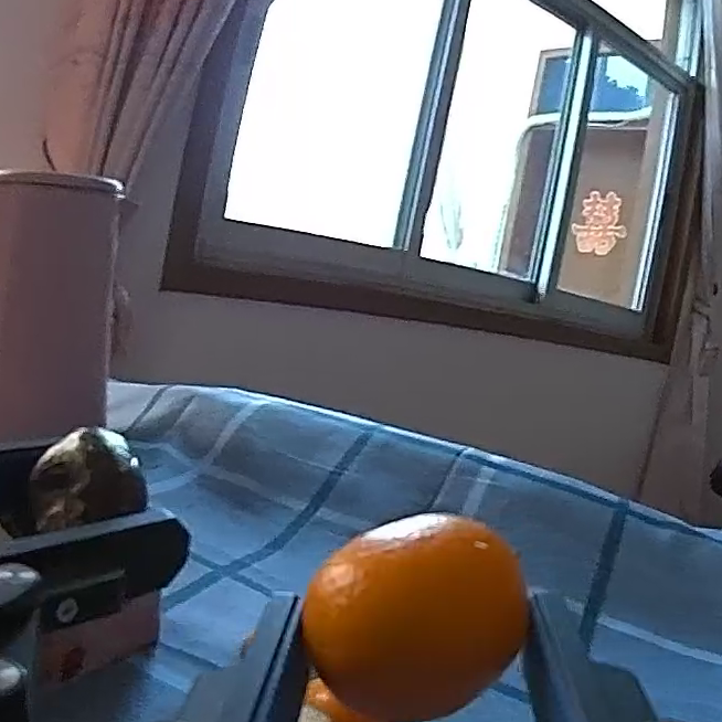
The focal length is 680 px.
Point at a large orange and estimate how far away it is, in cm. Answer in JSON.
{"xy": [415, 612], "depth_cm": 10.0}
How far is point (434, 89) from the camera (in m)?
1.526
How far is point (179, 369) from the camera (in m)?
1.279
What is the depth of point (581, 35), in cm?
177.5
